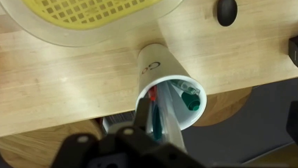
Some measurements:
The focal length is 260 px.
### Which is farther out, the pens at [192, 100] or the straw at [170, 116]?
The pens.

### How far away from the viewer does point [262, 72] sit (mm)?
479 millimetres.

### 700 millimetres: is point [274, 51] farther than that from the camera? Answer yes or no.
No.

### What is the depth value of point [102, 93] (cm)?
45.4 centimetres.

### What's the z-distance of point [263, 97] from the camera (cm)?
130.1 centimetres.

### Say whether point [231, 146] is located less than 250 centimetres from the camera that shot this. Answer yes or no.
Yes.

